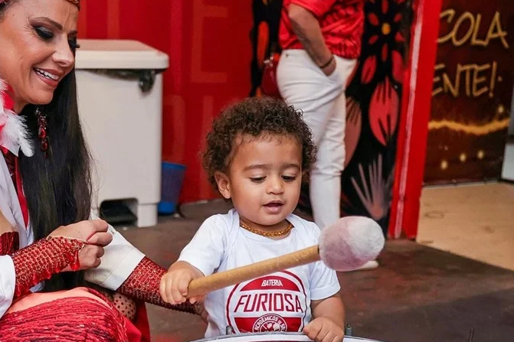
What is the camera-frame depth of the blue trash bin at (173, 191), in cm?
331.8
